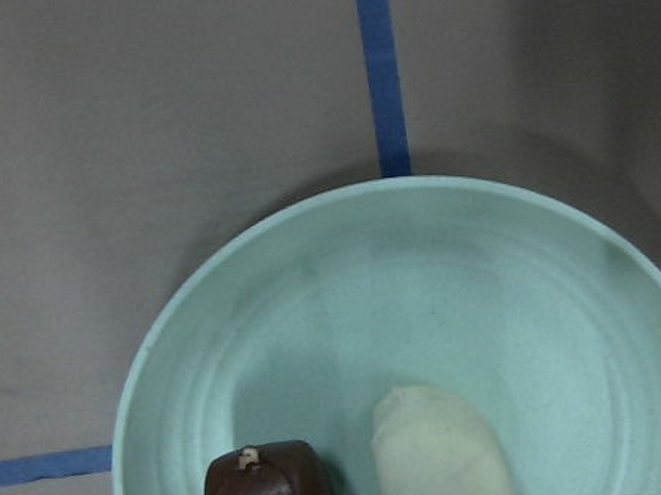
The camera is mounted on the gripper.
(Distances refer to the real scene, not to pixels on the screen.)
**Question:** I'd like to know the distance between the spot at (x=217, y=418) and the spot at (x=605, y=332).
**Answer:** I'd say 13.5 centimeters.

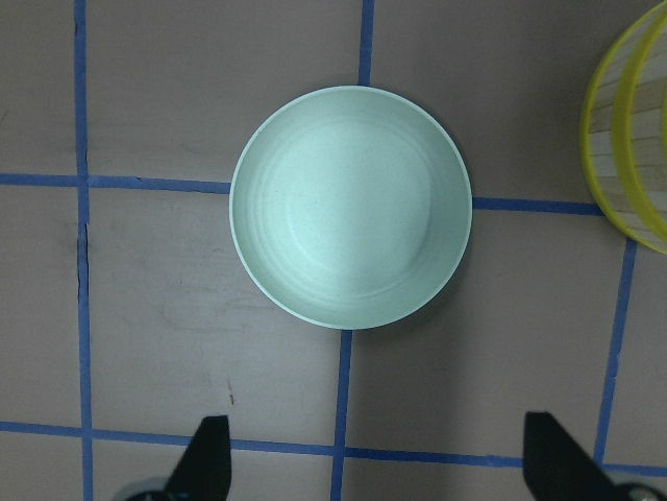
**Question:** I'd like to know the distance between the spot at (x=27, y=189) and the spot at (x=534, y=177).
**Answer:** I'd say 44.3 centimeters.

